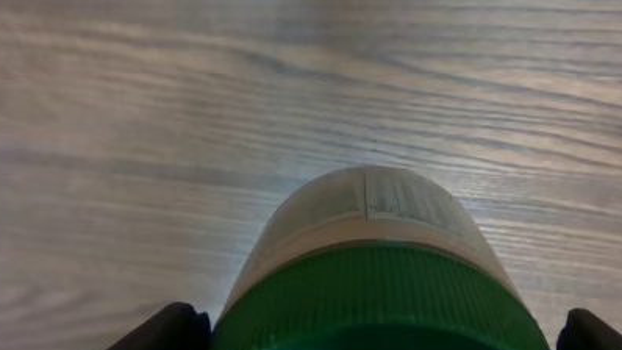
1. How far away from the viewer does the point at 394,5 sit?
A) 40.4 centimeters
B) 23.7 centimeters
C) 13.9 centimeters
B
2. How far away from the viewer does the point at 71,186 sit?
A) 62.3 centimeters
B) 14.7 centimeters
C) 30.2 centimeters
C
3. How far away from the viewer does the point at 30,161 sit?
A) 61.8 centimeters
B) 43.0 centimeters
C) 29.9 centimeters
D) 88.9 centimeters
C
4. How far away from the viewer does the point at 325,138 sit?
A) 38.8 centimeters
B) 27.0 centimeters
B
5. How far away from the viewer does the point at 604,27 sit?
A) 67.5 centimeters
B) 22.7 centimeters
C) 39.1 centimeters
B
